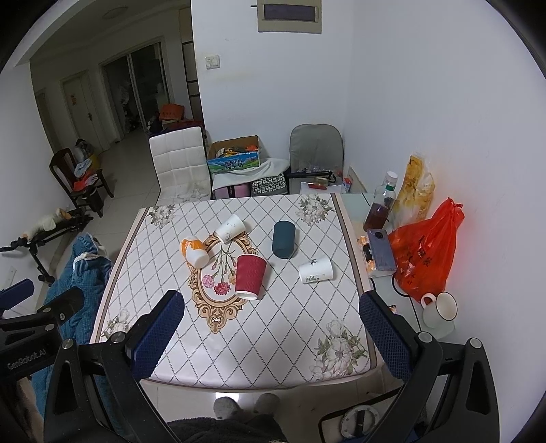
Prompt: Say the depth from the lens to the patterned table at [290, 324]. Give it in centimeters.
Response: 67.2 centimeters

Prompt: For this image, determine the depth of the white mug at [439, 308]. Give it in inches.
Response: 26.6 inches

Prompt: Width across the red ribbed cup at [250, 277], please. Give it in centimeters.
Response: 8.3 centimeters

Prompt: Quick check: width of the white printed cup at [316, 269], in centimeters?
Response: 7.1 centimeters

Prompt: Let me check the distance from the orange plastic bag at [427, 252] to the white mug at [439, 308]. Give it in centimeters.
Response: 21.6 centimeters

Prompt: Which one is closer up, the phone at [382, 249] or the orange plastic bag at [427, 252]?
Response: the orange plastic bag

